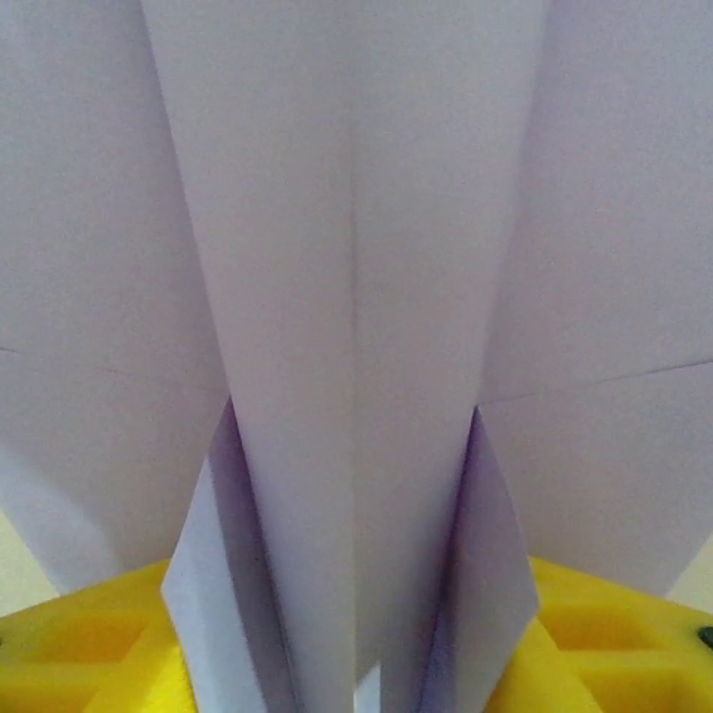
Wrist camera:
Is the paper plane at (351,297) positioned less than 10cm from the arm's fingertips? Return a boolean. true
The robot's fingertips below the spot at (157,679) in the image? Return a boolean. false
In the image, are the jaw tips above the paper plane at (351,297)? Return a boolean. false
